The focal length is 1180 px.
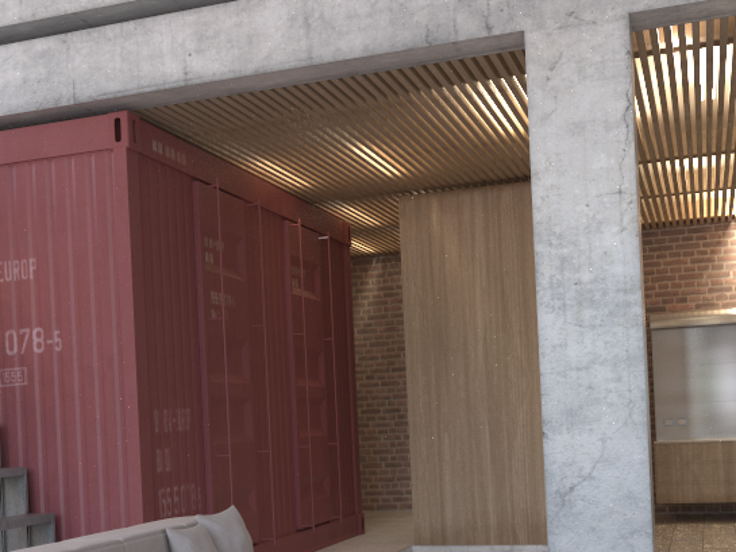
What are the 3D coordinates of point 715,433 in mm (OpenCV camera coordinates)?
(3758, 1739, 13251)

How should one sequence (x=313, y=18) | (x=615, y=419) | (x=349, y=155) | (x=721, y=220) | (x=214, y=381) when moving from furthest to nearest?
(x=721, y=220) > (x=349, y=155) > (x=214, y=381) > (x=313, y=18) > (x=615, y=419)

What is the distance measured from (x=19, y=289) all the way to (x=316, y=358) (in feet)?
12.3

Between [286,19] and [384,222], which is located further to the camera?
[384,222]

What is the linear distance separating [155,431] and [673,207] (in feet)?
23.2

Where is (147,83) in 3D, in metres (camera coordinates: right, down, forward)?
(-1.32, -1.15, 7.19)

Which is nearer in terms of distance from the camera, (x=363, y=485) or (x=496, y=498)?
(x=496, y=498)

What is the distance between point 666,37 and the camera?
22.8ft

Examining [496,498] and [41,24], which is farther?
[496,498]

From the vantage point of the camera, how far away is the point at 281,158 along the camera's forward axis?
9269mm

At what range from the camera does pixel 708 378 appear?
13.3 metres

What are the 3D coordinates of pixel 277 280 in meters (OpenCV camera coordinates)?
(-0.75, 0.03, 9.87)

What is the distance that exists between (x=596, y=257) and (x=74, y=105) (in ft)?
10.8

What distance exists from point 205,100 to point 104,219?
3.19 ft

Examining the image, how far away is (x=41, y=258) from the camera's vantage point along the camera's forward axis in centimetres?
741

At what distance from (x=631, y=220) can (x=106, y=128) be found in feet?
10.5

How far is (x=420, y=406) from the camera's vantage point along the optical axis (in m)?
10.5

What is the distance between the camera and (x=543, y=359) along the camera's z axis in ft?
21.0

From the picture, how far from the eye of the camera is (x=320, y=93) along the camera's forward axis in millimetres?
7521

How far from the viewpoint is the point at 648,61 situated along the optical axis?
7.55m

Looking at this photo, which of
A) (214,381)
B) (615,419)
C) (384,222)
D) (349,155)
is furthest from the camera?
(384,222)

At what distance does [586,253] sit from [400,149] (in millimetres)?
3041

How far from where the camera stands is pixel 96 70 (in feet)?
23.9
